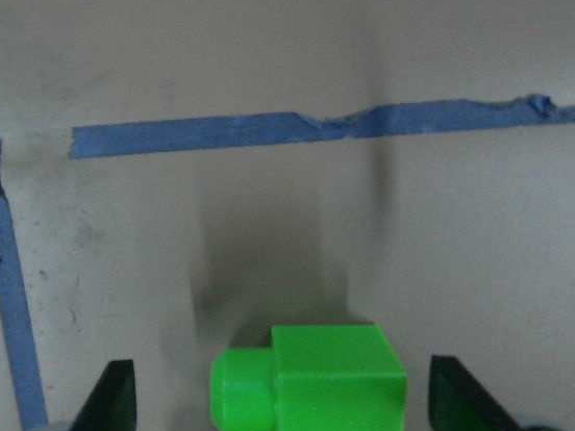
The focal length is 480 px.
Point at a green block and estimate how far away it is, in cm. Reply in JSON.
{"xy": [328, 384], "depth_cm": 13.7}
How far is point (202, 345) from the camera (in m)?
0.172
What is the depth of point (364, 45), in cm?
14.9
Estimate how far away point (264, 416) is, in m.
0.143
